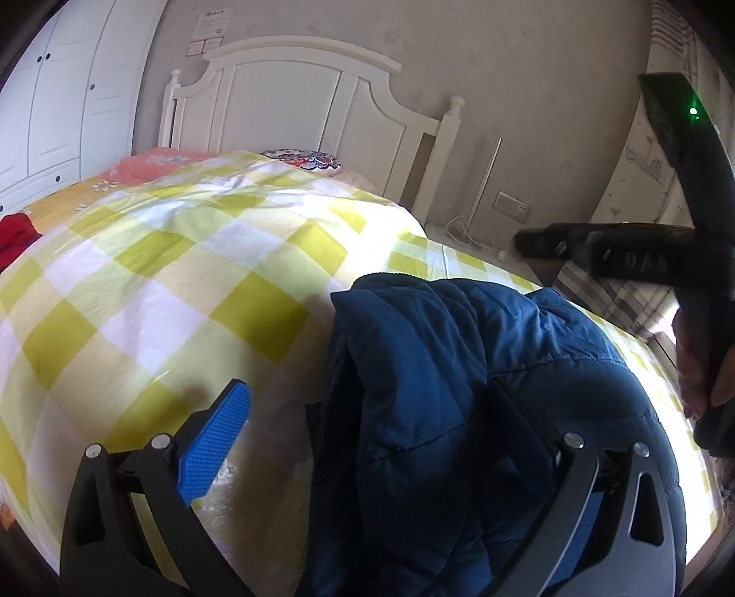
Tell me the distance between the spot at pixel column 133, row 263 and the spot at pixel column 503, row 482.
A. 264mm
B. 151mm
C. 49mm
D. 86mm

A

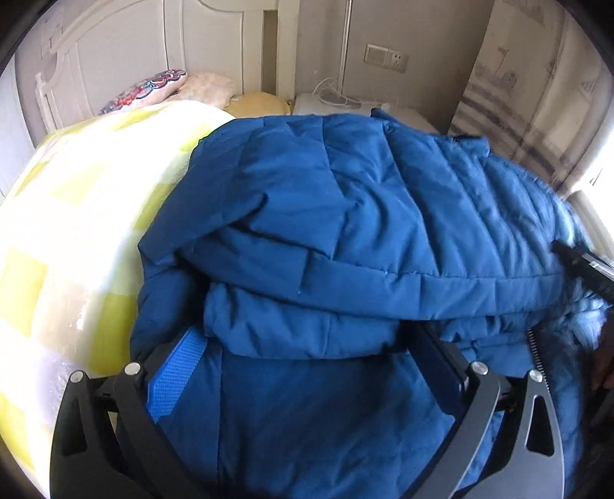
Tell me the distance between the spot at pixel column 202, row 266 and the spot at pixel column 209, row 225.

18mm

